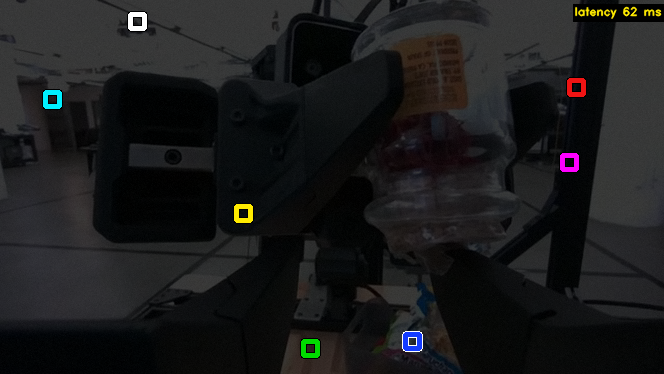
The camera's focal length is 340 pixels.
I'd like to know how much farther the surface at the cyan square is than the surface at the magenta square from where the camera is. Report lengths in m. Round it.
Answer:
4.78 m
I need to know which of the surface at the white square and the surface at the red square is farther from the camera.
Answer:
the surface at the white square
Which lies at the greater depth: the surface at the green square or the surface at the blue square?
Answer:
the surface at the green square
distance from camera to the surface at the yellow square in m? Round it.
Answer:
0.11 m
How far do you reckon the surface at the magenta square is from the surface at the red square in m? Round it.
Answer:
0.11 m
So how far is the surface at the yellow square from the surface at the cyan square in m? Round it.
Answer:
6.97 m
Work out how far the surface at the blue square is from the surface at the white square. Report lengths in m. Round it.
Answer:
5.79 m
